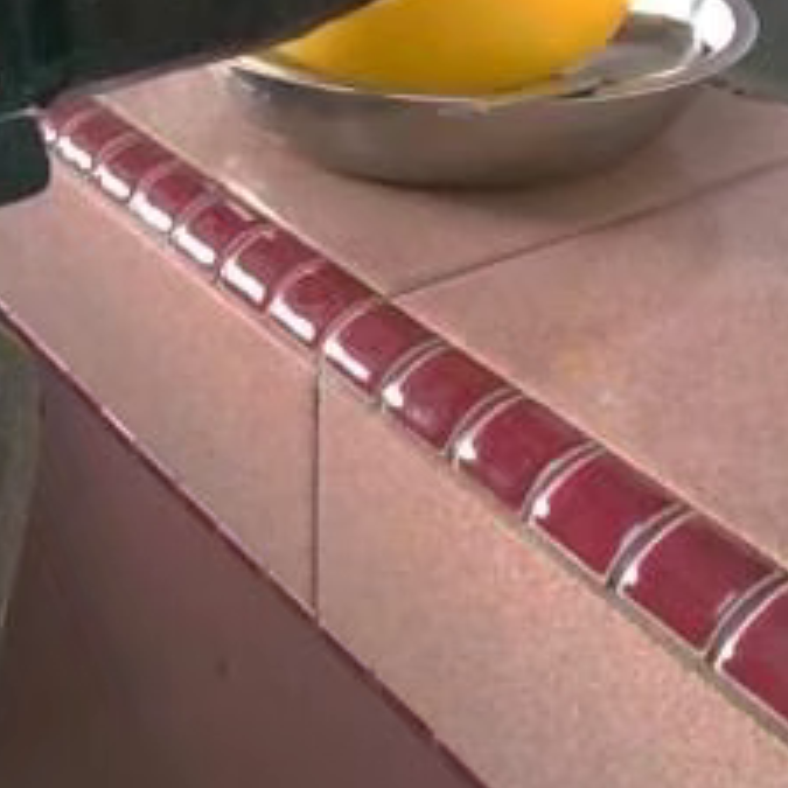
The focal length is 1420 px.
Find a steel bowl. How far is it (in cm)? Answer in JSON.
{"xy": [558, 127], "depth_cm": 29.2}
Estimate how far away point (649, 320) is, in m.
0.267
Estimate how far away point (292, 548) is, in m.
0.295
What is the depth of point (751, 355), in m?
0.258
